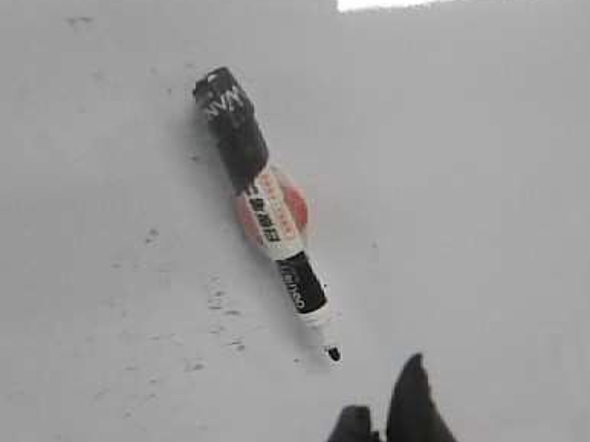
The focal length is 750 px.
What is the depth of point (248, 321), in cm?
35.7
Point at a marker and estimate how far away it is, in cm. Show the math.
Pixel: (271, 202)
Edge pixels: (205, 76), (332, 332)
Size in the image = √((332 - 205)² + (332 - 76)²) = 286 px
True size ≈ 12.2 cm
Distance = focal length · true size / size in the image = 750 · 12.2 / 286 = 32.0 cm
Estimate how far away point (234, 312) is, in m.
0.355
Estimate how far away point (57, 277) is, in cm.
33.9
